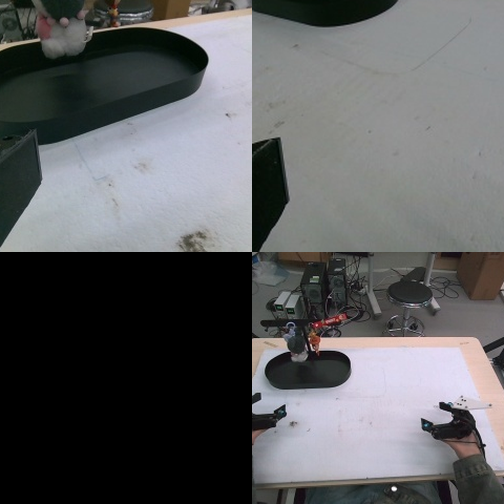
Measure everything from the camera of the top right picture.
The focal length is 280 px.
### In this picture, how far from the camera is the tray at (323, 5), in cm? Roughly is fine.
36 cm.

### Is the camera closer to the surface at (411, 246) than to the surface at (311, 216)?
Yep.

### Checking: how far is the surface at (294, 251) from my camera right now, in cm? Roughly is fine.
16 cm.

